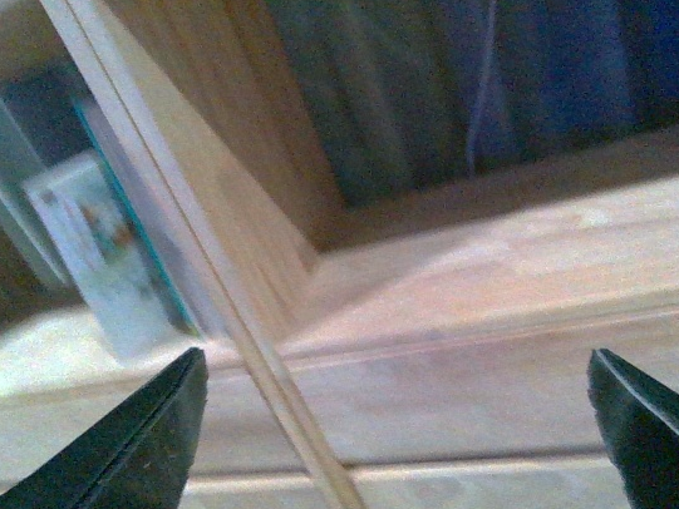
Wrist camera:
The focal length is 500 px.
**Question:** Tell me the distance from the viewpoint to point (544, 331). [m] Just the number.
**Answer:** 0.369

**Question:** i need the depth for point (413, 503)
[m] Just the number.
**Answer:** 0.510

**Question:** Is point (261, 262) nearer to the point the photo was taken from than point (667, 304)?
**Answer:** nope

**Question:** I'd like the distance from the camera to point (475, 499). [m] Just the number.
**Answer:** 0.486

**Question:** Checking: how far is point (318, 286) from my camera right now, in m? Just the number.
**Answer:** 0.532

